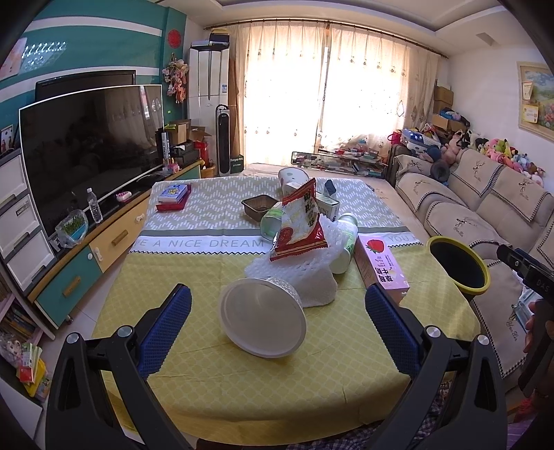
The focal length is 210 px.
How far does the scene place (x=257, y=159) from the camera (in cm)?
304.3

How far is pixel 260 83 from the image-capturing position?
2467 millimetres

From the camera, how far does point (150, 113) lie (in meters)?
1.56

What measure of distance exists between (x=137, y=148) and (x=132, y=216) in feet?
2.33

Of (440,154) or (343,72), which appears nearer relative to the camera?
(440,154)

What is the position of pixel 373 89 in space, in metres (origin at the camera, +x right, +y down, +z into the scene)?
(1.337, -1.899, 2.229)

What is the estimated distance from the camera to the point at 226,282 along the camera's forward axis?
0.984 ft

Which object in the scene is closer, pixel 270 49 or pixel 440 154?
pixel 440 154

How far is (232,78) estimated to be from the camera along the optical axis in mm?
2411

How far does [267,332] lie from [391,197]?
2.19 meters

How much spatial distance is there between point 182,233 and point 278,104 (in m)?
2.80

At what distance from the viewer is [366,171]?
2.51 meters

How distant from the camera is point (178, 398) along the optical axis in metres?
0.15

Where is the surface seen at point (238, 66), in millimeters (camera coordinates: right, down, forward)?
(-518, -2276, 2338)

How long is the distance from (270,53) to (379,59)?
59.26 inches

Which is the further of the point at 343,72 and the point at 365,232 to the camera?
the point at 343,72

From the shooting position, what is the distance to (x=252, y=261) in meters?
0.33

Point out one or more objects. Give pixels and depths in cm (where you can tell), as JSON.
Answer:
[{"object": "small brown plastic tray", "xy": [258, 206]}, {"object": "yellow patterned tablecloth", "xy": [208, 374], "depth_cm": 18.2}]
